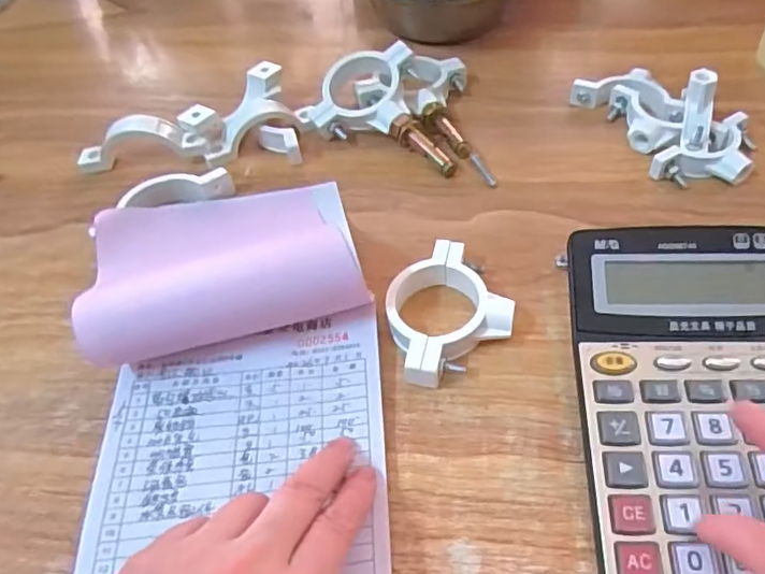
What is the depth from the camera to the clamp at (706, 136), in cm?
41.5
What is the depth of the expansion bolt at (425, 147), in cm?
42.9
